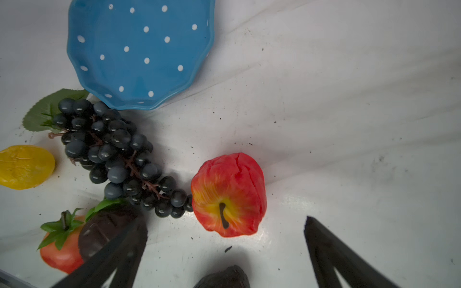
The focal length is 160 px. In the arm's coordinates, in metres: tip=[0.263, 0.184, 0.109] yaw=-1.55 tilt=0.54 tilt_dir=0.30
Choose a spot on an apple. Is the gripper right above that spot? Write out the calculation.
Apple: pixel (229, 201)
Spot straight below the gripper: (232, 209)
Gap right in the picture ≈ -0.003 m
Gap up in the picture ≈ 0.006 m
Picture right, in the arm's axes = (cos(yaw), sin(yaw)) = (cos(-1.55), sin(-1.55)) = (0.021, -1.000)
Picture up, in the arm's axes = (-sin(yaw), cos(yaw)) = (1.000, 0.021)
Move = gap right × picture right + gap up × picture up = -0.003 × (0.021, -1.000) + 0.006 × (1.000, 0.021) = (0.006, 0.003) m
Target = tip + move = (0.263, 0.184) + (0.006, 0.003) = (0.269, 0.187) m
Length of the move = √(0.006² + 0.003²) = 0.007 m
Lined up (within 0.02 m)? 0.007 < 0.02, so yes
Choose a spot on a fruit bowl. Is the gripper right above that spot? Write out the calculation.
Fruit bowl: pixel (140, 45)
Spot straight below the gripper: (232, 209)
Gap right in the picture ≈ -0.127 m
Gap up in the picture ≈ 0.167 m
Picture right, in the arm's axes = (cos(yaw), sin(yaw)) = (cos(-1.55), sin(-1.55)) = (0.021, -1.000)
Picture up, in the arm's axes = (-sin(yaw), cos(yaw)) = (1.000, 0.021)
Move = gap right × picture right + gap up × picture up = -0.127 × (0.021, -1.000) + 0.167 × (1.000, 0.021) = (0.164, 0.131) m
Target = tip + move = (0.263, 0.184) + (0.164, 0.131) = (0.427, 0.315) m
Length of the move = √(0.164² + 0.131²) = 0.210 m
Lined up (within 0.02 m)? 0.210 ≥ 0.02, so no
